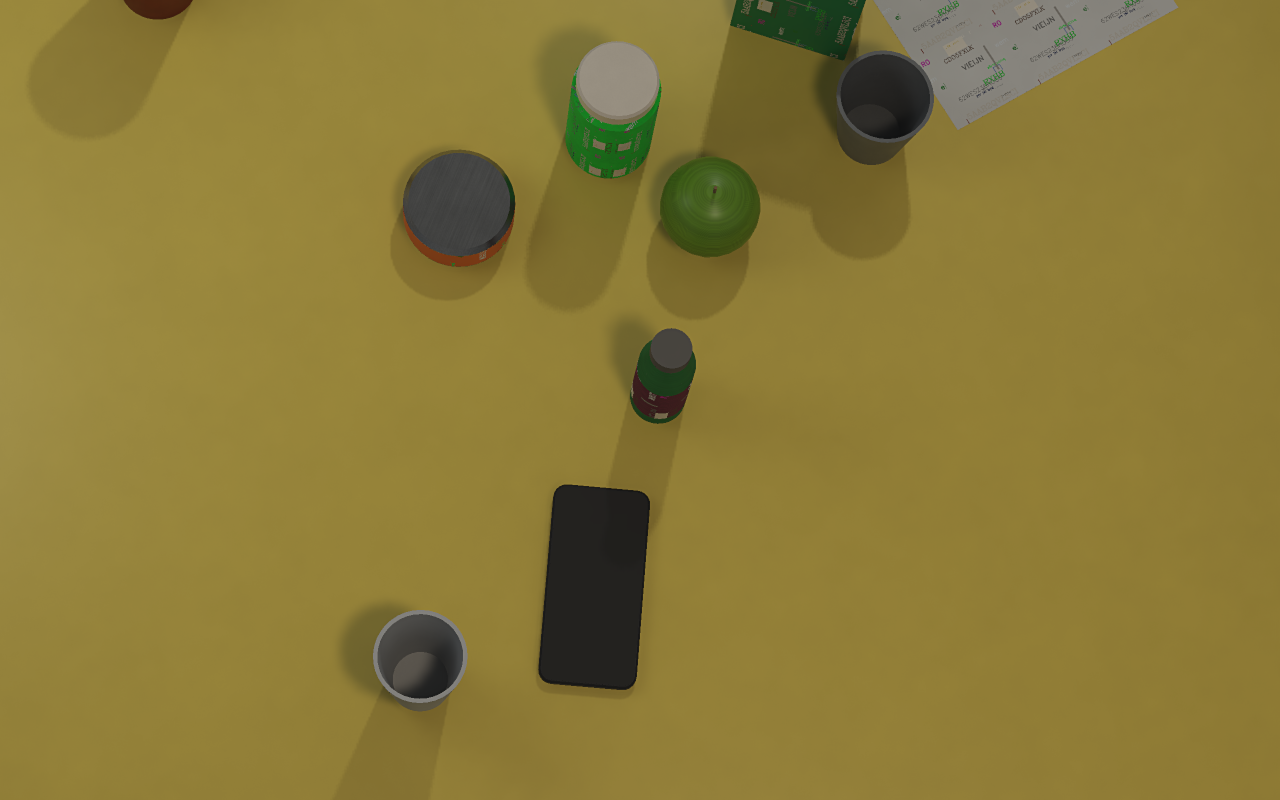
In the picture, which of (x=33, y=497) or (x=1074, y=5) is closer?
(x=33, y=497)

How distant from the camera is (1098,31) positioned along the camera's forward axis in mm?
2410

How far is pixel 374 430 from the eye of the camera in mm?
2285

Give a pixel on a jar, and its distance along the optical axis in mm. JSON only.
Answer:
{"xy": [612, 109], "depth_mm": 2225}

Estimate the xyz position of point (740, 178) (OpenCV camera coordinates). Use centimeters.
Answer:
(7.6, -16.7, 229.0)

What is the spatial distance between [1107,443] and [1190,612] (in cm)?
14.3

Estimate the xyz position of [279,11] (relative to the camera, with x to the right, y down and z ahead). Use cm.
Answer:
(-28.0, -30.2, 236.7)

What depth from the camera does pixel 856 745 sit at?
2248 mm

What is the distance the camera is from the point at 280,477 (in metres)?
2.271

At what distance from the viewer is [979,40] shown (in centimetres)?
240.1

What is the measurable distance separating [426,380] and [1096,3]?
0.615m

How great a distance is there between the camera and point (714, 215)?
7.470 ft

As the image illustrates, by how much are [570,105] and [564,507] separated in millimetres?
300

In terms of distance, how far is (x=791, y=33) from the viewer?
2368 mm

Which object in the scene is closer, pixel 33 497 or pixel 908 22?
pixel 33 497

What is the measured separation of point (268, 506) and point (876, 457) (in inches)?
18.07

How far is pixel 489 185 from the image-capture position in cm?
230.5
